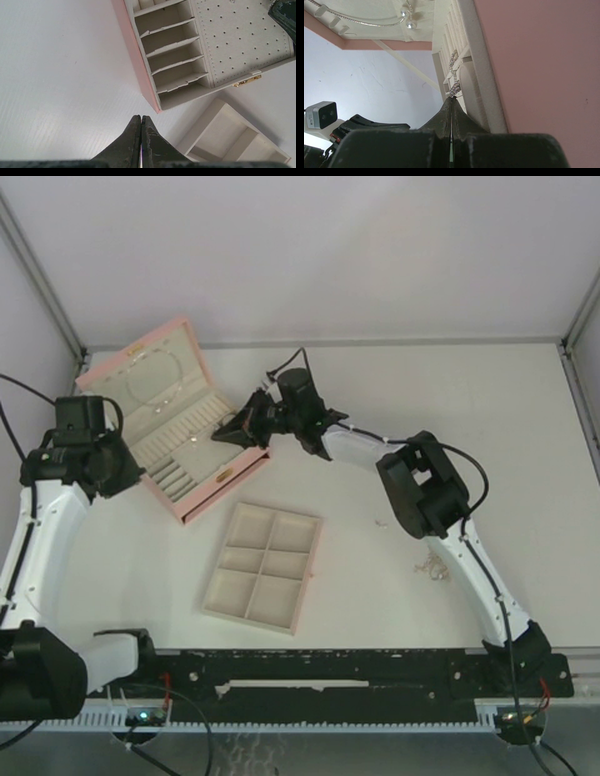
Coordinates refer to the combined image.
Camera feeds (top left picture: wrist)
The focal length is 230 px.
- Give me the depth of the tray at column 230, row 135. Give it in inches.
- 14.3 in
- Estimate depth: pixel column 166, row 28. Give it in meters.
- 0.225 m
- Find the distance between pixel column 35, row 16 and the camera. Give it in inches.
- 10.6 in
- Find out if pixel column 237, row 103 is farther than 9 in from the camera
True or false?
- true
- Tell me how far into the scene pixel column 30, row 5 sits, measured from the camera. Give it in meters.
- 0.264 m
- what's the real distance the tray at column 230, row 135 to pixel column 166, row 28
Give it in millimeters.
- 226 mm
